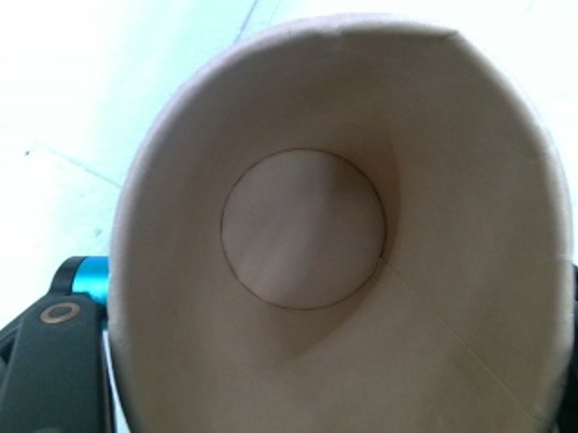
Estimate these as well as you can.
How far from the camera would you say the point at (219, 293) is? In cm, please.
~9.0 cm
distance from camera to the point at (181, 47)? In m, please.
~0.126 m
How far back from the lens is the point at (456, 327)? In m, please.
~0.072 m
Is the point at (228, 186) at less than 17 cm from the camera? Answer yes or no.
yes
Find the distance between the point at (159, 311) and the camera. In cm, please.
~5.9 cm
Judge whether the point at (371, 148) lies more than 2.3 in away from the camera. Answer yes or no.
yes
